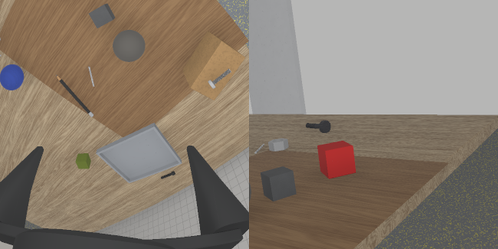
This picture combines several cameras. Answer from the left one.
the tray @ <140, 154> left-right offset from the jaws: 0.014 m to the right
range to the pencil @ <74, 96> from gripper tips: 0.322 m
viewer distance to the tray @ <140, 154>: 0.519 m
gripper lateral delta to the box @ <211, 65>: 0.133 m to the right
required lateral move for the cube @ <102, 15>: Left
